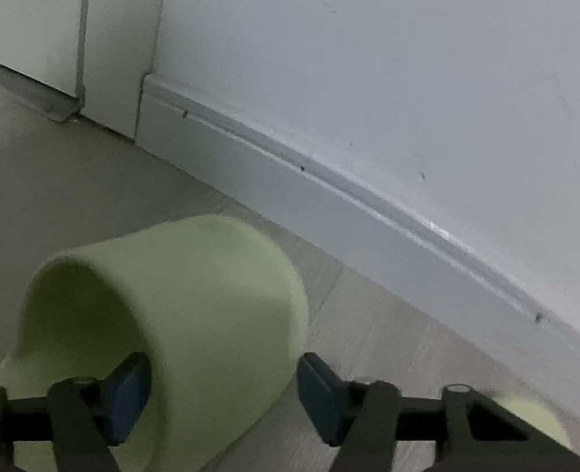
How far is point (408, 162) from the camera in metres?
0.28

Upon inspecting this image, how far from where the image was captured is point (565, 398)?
11.24 inches

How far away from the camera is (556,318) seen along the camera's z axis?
266 mm

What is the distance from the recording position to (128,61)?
0.32 metres

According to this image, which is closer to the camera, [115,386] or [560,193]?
[115,386]

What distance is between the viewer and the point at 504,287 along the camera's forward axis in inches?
10.89

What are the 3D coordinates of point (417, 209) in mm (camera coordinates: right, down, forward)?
(89, -19, 289)

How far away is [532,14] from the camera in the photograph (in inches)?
7.48

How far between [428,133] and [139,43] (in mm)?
237

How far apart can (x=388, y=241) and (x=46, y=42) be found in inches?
14.90

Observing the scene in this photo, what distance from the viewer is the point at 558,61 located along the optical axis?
197mm

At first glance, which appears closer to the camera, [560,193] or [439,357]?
[560,193]

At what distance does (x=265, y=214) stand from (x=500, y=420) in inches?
10.92

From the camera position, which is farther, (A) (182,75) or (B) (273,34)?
(A) (182,75)

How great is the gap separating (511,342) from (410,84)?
202mm

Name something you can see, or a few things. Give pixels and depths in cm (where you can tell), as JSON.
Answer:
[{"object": "strap", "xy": [203, 303]}, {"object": "grey baseboard", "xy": [340, 189], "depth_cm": 30.1}]

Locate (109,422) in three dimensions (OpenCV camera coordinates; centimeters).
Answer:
(-3.8, 4.0, 7.9)

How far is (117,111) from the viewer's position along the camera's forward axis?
349mm
